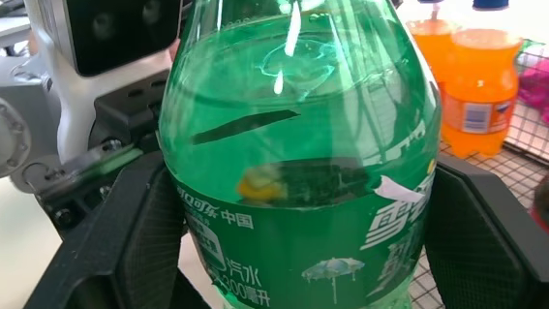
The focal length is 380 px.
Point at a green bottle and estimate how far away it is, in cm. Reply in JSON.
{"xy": [275, 223], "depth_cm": 6.6}
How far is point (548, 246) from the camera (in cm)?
6.0
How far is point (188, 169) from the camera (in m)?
0.071
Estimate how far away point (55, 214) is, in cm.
10.7
